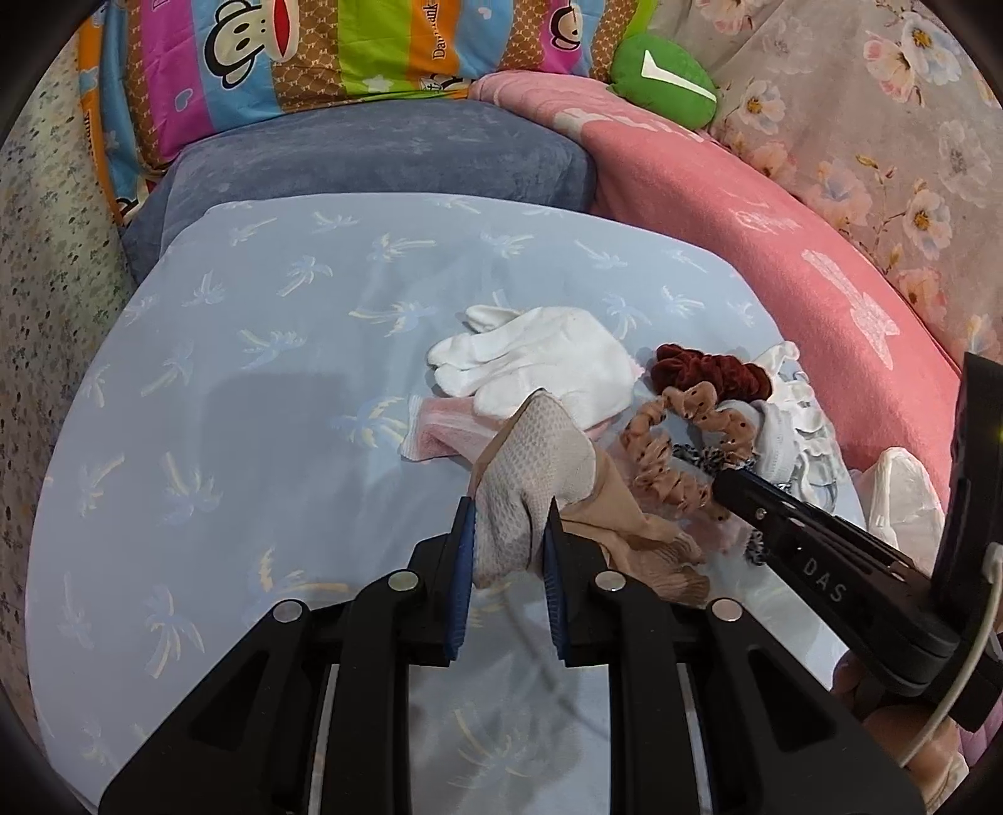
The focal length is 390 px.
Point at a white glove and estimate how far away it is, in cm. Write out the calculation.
Location: (558, 349)
Edge pixels: (429, 351), (639, 375)
Apparent span = sqrt((639 - 429)**2 + (375 - 351)**2) = 211 px
Real span ~ 12.6 cm
Depth = focal length * real span / apparent span = 390 * 12.6 / 211 = 23.3 cm
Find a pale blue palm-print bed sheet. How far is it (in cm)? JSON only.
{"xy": [227, 471], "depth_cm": 16.3}
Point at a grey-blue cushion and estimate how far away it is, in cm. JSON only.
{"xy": [395, 145], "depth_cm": 44.5}
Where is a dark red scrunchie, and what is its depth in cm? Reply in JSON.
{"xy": [681, 366], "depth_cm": 22.7}
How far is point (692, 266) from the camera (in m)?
0.374
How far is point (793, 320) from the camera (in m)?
0.397
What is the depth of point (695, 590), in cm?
14.5
